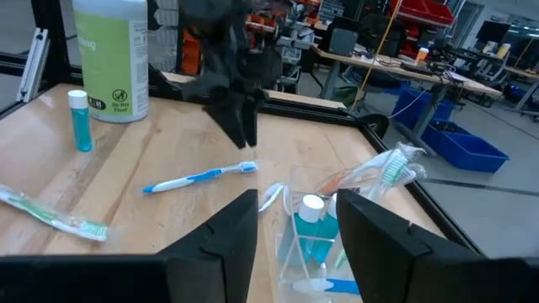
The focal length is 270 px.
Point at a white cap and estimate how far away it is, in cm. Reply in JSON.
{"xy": [312, 206], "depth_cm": 27.0}
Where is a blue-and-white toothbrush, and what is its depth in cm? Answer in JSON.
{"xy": [248, 167], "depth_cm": 45.9}
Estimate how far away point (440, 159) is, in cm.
271.3
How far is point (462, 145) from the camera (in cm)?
281.4
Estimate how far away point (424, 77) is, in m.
2.296
